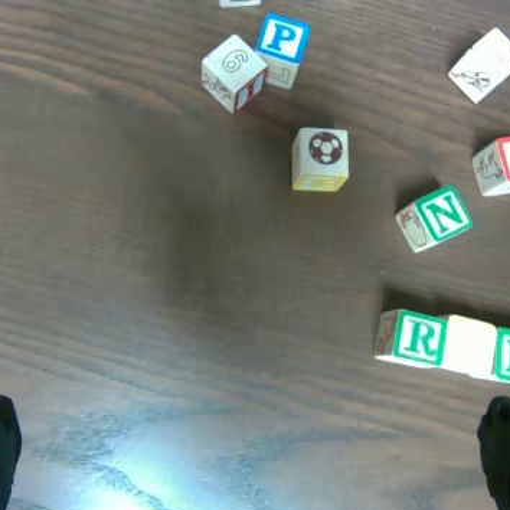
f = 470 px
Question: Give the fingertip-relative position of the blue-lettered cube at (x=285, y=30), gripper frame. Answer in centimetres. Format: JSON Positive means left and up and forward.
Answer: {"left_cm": -2.6, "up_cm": 7.2, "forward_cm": 26.0}

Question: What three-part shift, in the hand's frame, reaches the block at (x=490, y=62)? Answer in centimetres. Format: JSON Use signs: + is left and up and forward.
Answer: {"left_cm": -16.2, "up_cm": 5.4, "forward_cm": 26.2}

